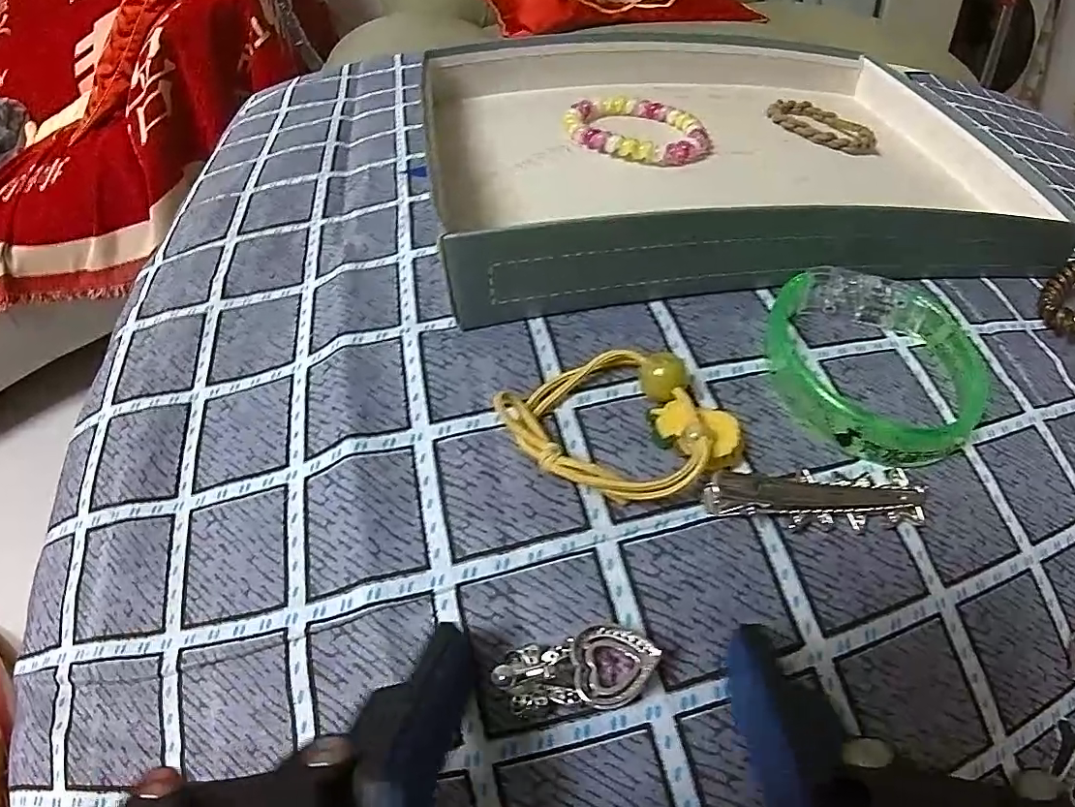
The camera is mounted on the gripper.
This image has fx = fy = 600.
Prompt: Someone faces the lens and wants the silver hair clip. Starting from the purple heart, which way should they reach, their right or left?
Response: left

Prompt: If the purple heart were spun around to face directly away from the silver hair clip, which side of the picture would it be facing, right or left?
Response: left

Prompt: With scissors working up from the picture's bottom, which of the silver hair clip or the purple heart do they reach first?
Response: the purple heart

